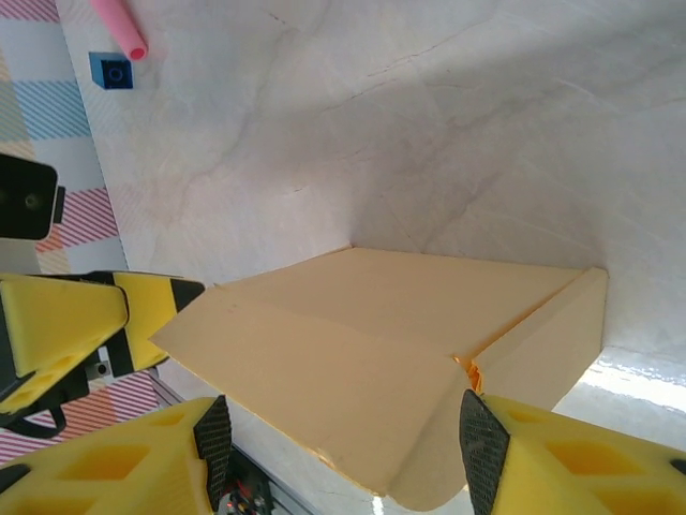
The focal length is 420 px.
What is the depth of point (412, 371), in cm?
12.4
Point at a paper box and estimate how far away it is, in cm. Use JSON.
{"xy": [354, 348], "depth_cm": 14.1}
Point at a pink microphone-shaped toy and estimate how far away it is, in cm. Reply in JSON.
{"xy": [120, 32], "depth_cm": 41.6}
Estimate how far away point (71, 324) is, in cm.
15.7
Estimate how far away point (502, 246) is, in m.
0.205
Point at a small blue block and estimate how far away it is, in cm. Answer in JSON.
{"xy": [110, 67], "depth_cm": 46.3}
